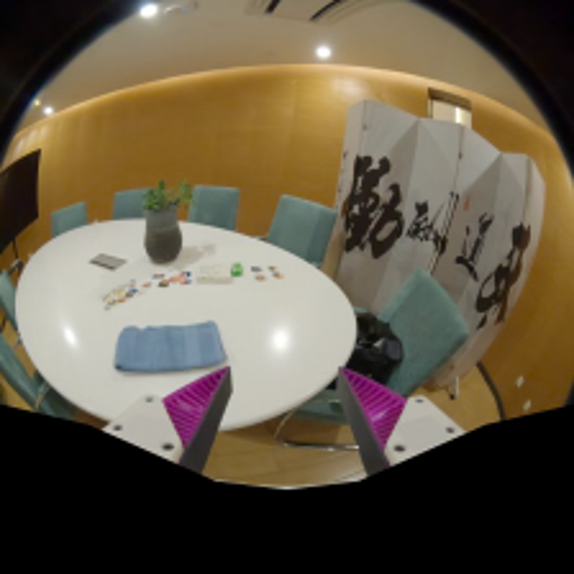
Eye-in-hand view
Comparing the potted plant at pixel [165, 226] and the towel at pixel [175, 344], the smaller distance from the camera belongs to the towel.
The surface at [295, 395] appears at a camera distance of 53.6 cm.
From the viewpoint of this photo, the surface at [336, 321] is 81.6 cm away.
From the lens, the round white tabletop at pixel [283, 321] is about 77.6 cm away.
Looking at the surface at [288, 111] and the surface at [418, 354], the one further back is the surface at [288, 111].
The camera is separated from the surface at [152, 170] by 253.8 cm.
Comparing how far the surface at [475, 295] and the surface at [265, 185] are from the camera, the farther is the surface at [265, 185].
